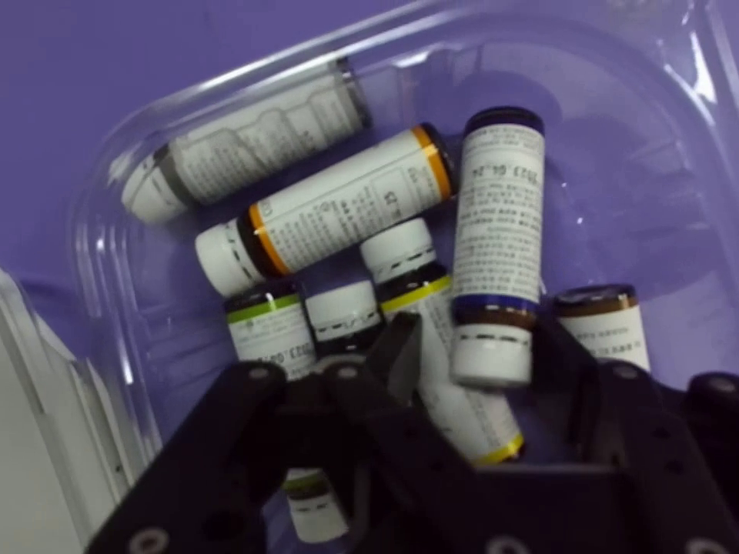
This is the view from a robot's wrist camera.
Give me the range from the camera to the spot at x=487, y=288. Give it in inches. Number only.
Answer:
5.9
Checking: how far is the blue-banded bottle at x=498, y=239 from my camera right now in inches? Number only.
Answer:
6.0
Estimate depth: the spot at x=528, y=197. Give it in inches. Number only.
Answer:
6.1
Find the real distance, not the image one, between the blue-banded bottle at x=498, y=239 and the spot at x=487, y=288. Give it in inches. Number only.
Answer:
0.5
